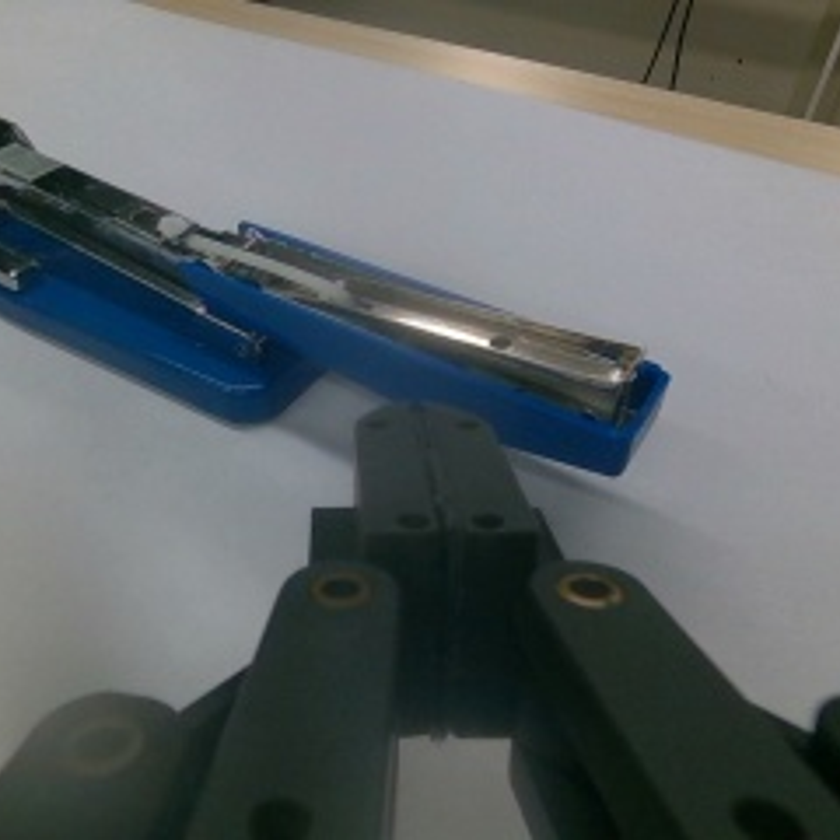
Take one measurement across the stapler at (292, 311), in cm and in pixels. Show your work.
Physical span ≈ 4.6 cm
Endpoints: (253, 422), (316, 247)
Apparent span = √((316 - 253)² + (422 - 247)²) = 186 px
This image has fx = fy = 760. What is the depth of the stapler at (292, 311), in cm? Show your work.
Distance = focal length · physical span / apparent span = 760 · 4.6 / 186 = 18.8 cm
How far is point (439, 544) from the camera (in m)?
0.07
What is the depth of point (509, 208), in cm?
26.5
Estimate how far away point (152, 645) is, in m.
0.15
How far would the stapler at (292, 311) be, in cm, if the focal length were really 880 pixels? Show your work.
Distance = focal length · physical span / apparent span = 880 · 4.6 / 186 = 21.8 cm
